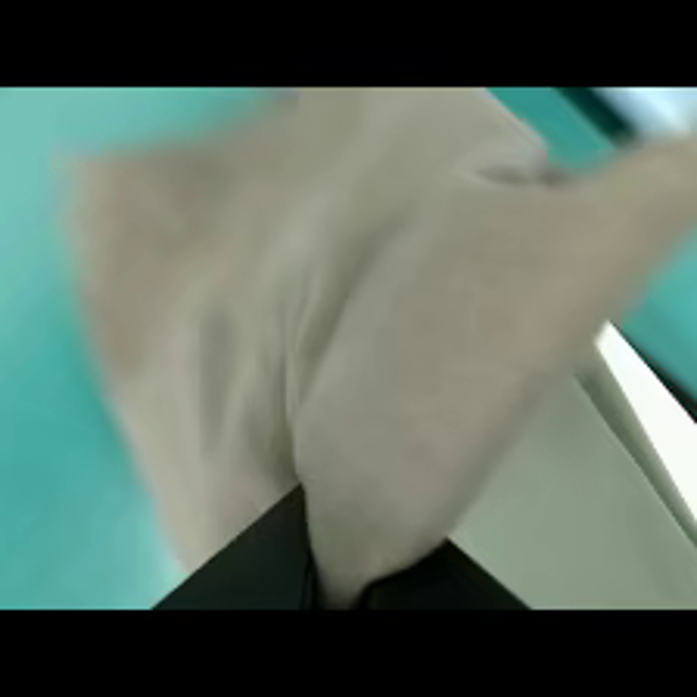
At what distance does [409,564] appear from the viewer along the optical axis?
117 millimetres

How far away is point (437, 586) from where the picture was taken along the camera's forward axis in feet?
0.360

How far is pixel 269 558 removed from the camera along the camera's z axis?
4.74 inches

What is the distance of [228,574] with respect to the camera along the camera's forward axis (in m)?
0.115
